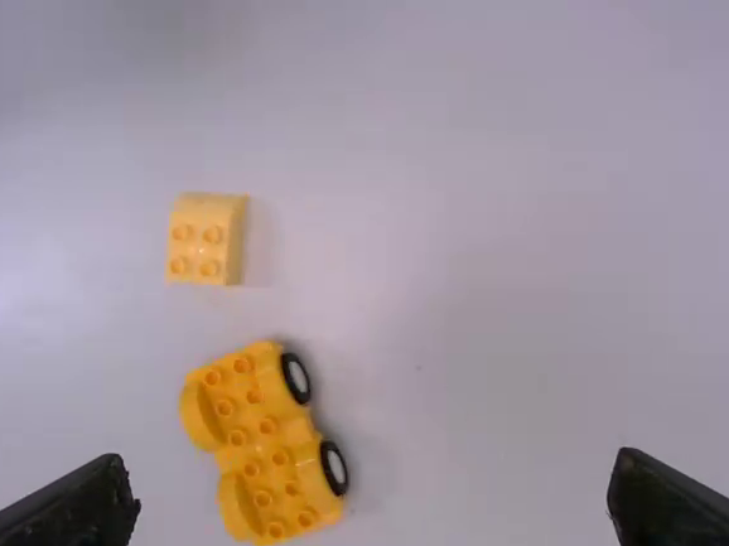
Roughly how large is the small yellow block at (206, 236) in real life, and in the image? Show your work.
Real size ≈ 4.5 cm
Opposite edges: (203, 282), (209, 194)
Size in the image = √((209 − 203)² + (282 − 194)²) = 88 px
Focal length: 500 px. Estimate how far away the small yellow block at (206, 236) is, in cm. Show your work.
Depth = focal length × real size ÷ size in the image = 500 × 4.5 ÷ 88 = 25.6 cm
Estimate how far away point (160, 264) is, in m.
0.267
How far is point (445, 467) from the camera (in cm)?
24.6
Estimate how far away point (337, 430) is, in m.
0.254
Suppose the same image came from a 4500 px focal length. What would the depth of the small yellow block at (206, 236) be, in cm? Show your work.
Depth = focal length × real size ÷ size in the image = 4500 × 4.5 ÷ 88 = 230.1 cm
